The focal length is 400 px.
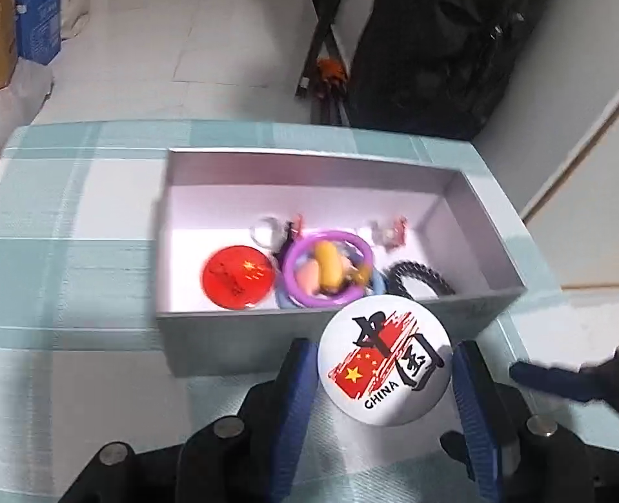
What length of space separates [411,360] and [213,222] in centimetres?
16.2

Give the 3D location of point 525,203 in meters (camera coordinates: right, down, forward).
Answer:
(0.286, -0.066, 0.472)

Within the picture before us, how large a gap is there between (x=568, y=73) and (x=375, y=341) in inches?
18.38

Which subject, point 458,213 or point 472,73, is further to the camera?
point 472,73

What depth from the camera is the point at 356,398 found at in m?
0.113

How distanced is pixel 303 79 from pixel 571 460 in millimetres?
1133

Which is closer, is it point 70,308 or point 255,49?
point 70,308

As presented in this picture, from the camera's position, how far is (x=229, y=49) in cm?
125.5

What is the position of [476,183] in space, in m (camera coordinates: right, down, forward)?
(0.155, -0.065, 0.345)

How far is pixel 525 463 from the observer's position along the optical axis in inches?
2.51

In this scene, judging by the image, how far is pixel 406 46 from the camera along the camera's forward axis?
1.531ft

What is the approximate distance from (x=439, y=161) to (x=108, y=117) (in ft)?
2.954

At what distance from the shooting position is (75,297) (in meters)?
0.195

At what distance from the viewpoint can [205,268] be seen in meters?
0.224

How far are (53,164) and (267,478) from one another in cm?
27.5

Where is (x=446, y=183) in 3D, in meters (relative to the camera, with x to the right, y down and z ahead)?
(0.090, -0.046, 0.250)

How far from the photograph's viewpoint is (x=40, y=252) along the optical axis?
20.4 centimetres

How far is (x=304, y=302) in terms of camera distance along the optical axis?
0.205m

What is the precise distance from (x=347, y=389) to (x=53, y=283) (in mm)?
181

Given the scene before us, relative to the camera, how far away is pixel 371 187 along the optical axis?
243mm

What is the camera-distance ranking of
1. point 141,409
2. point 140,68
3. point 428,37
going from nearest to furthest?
point 141,409 < point 428,37 < point 140,68

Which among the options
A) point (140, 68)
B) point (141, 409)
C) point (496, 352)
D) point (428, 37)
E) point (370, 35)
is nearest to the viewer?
point (141, 409)

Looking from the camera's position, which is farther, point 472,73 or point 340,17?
point 340,17
